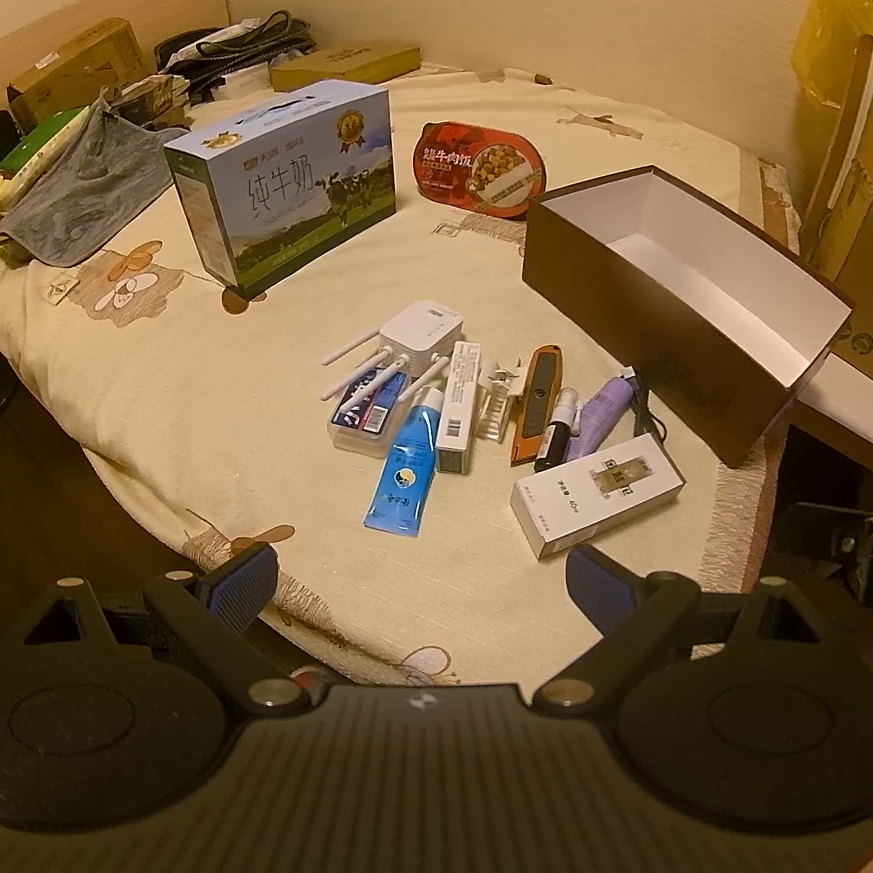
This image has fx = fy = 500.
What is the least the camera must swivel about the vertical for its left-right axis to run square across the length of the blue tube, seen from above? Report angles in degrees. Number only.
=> 14
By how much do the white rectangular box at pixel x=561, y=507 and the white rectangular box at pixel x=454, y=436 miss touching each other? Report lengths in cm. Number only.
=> 4.8
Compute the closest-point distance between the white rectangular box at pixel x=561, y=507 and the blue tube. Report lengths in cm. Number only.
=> 7.3
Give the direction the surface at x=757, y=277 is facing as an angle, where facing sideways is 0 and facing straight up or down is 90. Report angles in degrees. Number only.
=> 1
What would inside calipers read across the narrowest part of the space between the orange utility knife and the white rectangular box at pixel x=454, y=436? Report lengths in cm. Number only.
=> 4.0
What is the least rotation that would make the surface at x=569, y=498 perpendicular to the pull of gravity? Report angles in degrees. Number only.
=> 1
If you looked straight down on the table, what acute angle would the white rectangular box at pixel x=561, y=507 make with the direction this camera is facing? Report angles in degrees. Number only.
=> 71
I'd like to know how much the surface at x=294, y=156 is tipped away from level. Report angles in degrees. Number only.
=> 88
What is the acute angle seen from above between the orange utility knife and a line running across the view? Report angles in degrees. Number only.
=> 71
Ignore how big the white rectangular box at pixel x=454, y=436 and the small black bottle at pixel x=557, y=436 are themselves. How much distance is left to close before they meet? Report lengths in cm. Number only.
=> 5.8
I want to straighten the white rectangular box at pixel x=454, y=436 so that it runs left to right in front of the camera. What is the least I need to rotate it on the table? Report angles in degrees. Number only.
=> 82
